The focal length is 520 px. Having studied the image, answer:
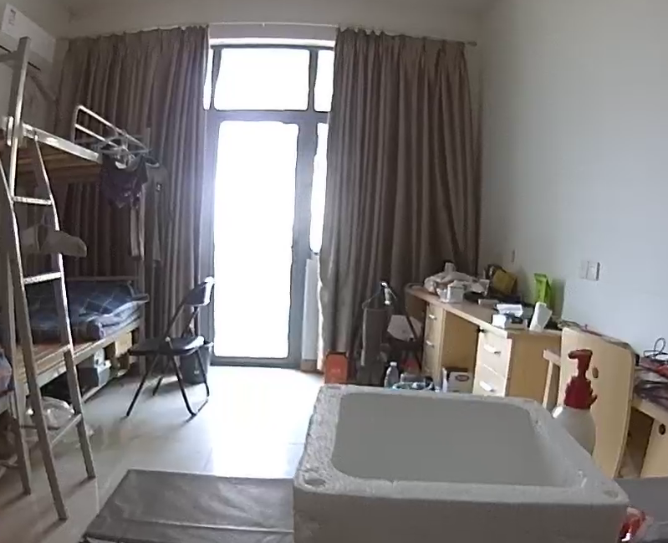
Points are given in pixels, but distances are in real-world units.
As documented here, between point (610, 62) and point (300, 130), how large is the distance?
2.443m

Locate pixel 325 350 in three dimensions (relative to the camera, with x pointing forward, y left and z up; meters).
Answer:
(3.816, 0.062, -0.592)

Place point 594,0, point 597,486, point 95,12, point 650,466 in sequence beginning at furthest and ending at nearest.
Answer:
point 95,12
point 594,0
point 650,466
point 597,486

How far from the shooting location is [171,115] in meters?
3.725

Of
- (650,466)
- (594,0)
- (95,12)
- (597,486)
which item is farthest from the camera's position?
(95,12)

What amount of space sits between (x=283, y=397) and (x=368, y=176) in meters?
1.750

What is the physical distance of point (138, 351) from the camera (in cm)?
293.1

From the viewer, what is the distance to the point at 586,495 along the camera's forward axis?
21.6 centimetres

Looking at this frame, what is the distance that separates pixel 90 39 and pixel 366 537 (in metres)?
4.517

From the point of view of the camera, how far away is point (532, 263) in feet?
9.729

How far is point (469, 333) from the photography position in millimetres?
2710

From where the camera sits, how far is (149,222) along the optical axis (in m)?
3.605

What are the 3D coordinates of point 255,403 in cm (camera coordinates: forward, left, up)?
(314.3, 49.8, -82.3)

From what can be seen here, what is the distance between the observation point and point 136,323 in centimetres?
343.3

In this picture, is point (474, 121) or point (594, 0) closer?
point (594, 0)

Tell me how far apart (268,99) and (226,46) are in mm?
611

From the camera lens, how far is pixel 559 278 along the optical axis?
260.6 centimetres

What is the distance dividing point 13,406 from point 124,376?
5.913 ft

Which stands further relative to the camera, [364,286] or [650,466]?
[364,286]

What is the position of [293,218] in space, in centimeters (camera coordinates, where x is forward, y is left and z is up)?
(400.9, 30.8, 41.6)

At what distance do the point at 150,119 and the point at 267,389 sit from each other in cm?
225.3

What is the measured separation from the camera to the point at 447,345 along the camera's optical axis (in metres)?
2.743
